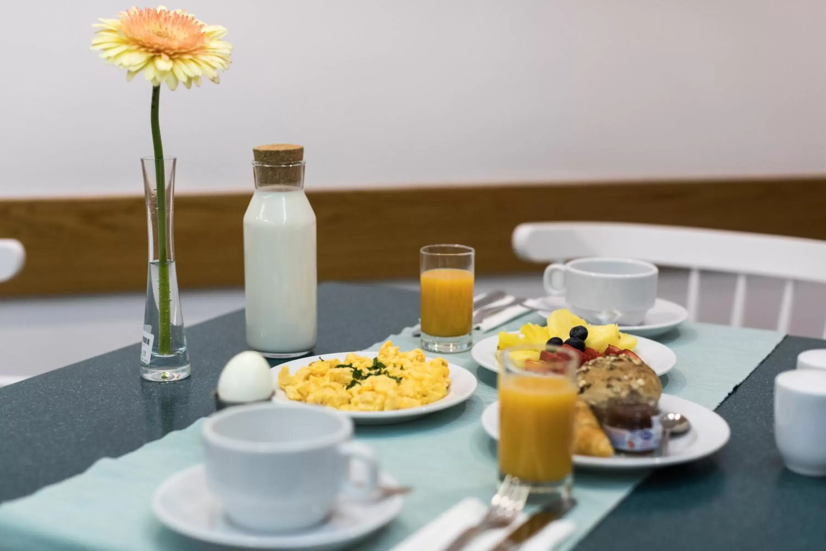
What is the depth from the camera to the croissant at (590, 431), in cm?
89.0
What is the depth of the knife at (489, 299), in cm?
162.5
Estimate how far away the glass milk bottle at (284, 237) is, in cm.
127.4
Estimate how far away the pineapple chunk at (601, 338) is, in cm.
118.4
